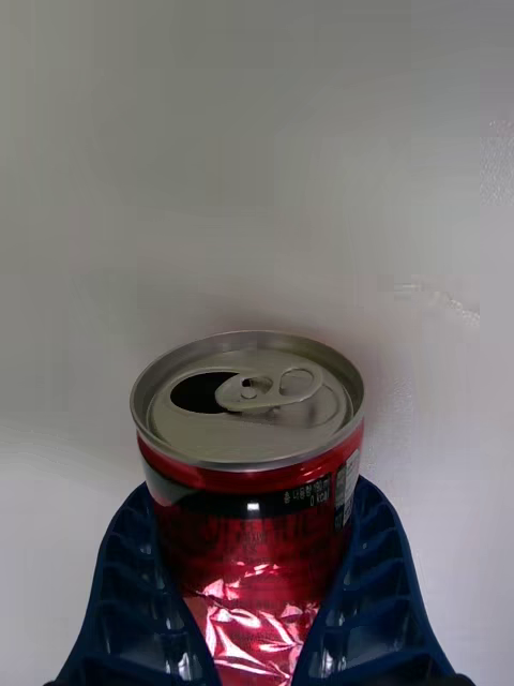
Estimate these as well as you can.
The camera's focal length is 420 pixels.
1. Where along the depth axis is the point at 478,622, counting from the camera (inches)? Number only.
6.4
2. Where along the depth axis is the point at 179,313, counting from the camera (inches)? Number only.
5.0
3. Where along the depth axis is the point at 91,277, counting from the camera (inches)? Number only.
5.1
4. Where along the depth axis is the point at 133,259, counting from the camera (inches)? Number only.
4.8
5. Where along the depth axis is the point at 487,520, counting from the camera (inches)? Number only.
5.4
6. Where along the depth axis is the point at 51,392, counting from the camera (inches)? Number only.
6.3
